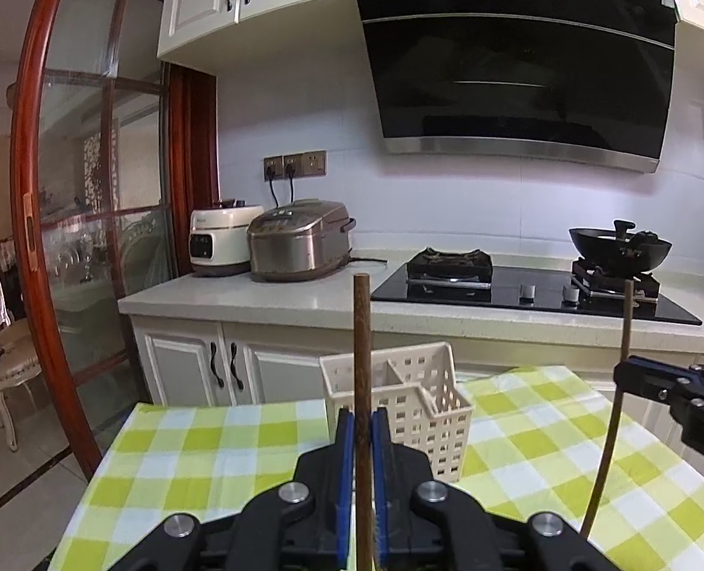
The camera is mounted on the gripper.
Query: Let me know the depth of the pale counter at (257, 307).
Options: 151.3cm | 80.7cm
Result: 80.7cm
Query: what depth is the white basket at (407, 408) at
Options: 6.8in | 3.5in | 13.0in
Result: 13.0in
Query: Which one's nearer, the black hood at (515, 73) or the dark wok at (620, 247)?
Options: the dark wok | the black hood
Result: the dark wok
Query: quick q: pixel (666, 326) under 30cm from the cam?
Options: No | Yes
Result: No
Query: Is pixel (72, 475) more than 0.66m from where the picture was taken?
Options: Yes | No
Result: Yes
